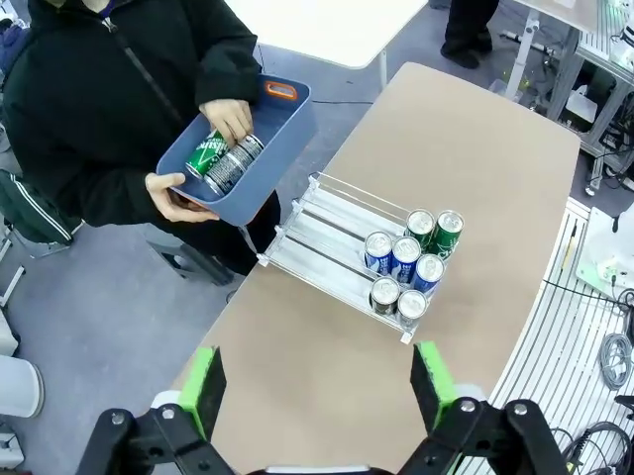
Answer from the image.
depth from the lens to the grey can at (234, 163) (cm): 60.1
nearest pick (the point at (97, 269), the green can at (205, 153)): green can at (205, 153)
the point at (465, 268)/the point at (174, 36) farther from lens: point at (465, 268)
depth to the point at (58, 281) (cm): 195.9
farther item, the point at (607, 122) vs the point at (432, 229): point at (607, 122)
